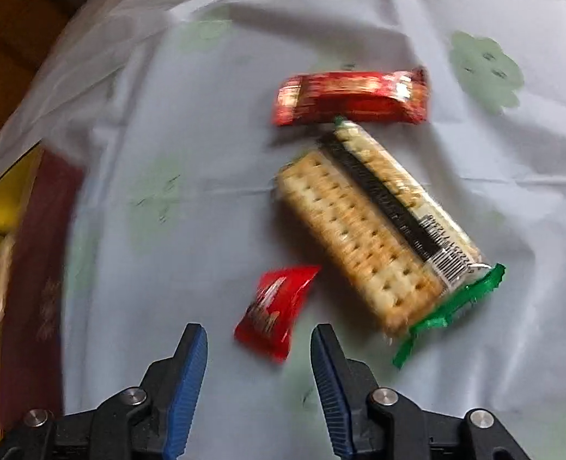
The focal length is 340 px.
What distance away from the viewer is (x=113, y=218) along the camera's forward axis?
0.20 m

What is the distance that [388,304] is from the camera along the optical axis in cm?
11.6

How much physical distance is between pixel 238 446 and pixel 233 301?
0.229 ft

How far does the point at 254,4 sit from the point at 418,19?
132 mm

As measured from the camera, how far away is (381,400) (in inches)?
2.89

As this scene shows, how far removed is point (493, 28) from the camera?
6.04 inches

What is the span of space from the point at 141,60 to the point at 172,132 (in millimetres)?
102

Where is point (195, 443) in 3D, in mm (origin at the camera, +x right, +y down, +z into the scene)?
(-41, 104, 135)

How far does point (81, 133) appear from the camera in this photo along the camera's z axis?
0.27m

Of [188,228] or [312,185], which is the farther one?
[188,228]

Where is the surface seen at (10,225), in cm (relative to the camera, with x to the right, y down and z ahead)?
(-34.5, -1.0, 32.2)

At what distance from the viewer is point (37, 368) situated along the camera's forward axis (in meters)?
0.17

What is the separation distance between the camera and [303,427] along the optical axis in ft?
0.41

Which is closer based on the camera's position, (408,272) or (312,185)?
(408,272)

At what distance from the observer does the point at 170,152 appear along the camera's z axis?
206 mm

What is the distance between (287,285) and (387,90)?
105mm

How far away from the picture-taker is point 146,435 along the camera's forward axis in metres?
0.06

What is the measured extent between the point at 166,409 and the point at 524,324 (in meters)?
0.13

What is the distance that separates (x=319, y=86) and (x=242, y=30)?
0.12 meters

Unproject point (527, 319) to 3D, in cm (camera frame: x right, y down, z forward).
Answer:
(10.0, 3.5, 10.6)

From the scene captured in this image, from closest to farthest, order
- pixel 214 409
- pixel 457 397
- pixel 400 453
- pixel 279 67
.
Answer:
pixel 400 453 → pixel 457 397 → pixel 214 409 → pixel 279 67

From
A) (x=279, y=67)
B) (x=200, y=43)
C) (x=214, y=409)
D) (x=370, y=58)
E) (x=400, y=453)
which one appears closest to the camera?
(x=400, y=453)
